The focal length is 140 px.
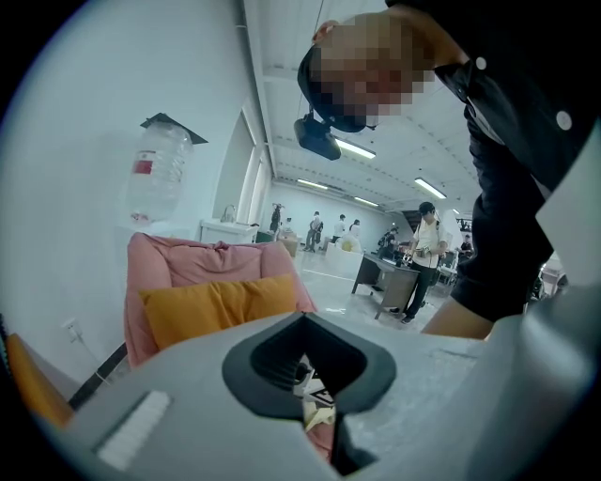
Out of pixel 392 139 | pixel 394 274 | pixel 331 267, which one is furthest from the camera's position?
pixel 331 267

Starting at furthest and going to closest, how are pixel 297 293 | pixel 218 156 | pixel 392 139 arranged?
1. pixel 392 139
2. pixel 218 156
3. pixel 297 293

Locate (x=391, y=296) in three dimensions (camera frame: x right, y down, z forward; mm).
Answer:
(1165, 703, 1594)

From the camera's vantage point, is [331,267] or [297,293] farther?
[331,267]

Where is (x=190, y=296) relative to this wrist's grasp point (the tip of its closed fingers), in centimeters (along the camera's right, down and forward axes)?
(-28.7, 8.3, 18.0)

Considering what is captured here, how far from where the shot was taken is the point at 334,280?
110.12 inches

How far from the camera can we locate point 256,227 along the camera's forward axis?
7.432 feet

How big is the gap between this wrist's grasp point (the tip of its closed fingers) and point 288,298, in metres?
0.43

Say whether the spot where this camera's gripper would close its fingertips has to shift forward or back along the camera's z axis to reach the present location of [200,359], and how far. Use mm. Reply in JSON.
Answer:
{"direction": "back", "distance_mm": 62}

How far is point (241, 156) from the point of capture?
2.26 m

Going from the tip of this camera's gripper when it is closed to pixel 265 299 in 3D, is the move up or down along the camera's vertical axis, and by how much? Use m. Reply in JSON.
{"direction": "down", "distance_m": 0.135}

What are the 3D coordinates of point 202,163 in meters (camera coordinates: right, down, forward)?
(-0.926, -0.736, 1.068)

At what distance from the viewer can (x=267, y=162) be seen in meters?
3.71

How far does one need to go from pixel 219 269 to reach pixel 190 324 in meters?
0.24

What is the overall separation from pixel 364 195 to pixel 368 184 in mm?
386

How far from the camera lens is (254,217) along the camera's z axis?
408.5 cm

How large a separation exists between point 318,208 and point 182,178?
13.788 ft

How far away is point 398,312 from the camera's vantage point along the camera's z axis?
5.489 feet

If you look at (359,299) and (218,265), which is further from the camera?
(359,299)

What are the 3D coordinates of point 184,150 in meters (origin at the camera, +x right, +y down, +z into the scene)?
(-0.558, -0.439, 0.491)

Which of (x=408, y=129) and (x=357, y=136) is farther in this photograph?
(x=357, y=136)

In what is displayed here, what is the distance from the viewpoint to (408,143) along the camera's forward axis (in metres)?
1.88

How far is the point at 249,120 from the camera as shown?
190.7cm

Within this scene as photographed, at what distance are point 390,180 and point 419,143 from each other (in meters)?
1.73

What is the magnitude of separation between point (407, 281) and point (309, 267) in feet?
7.01

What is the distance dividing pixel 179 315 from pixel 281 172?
4633 mm

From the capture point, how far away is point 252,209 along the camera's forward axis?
3904 mm
